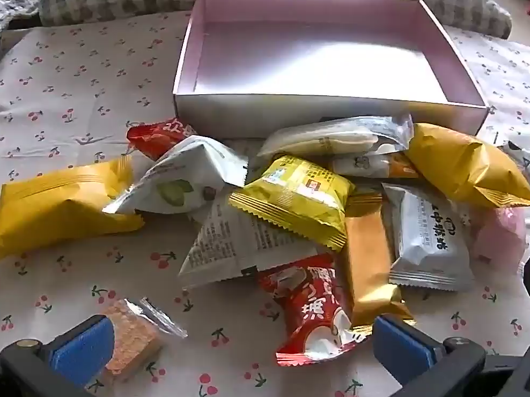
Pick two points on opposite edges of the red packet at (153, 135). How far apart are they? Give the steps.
True size ~ 3.8 cm
Endpoints: (136, 148), (178, 119)
Size in the image = sqrt((178 - 136)**2 + (148 - 119)**2) = 51 px
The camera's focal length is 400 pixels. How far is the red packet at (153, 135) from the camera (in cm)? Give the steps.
Distance = focal length * true size / size in the image = 400 * 3.8 / 51 = 29.8 cm
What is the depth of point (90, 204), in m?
0.248
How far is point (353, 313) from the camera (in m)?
0.219
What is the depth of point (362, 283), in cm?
23.0
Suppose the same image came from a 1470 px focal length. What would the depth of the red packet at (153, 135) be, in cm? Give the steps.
Distance = focal length * true size / size in the image = 1470 * 3.8 / 51 = 109.5 cm
